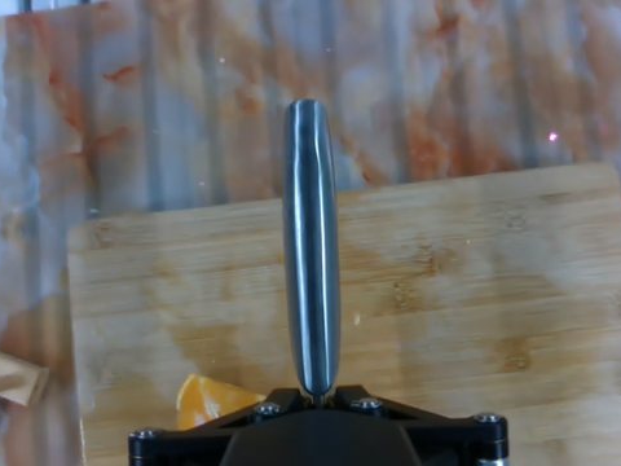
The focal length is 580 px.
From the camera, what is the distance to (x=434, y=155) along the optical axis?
1.211 ft

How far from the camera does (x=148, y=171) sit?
0.376m

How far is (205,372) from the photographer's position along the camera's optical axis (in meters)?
0.342

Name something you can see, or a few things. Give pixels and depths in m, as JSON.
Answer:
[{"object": "orange", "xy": [212, 398], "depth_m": 0.331}, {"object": "wooden cutting board", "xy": [488, 298], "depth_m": 0.340}, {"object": "knife", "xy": [311, 246], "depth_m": 0.159}]

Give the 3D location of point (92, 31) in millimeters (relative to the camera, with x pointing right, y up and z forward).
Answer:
(-142, 132, 389)

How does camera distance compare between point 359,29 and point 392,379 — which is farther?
point 359,29

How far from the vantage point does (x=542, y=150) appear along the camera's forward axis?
367 mm

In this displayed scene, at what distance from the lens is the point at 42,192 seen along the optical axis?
37.7 centimetres

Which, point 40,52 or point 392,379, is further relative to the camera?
point 40,52

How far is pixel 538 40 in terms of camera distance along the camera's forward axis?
37.5 centimetres

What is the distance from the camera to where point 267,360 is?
1.119 feet

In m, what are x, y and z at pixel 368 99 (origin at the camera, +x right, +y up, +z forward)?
(0.037, 0.086, 0.376)

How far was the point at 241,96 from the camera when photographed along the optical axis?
380 mm

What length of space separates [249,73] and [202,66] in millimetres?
31

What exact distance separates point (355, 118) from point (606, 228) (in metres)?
0.165

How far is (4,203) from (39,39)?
11.0cm

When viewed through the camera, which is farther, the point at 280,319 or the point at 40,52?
the point at 40,52

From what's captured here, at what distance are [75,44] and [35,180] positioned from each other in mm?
93
